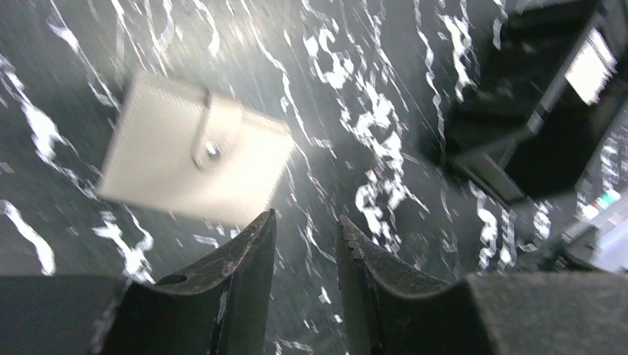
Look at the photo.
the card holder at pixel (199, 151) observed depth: 20.0 centimeters
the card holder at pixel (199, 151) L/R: Left
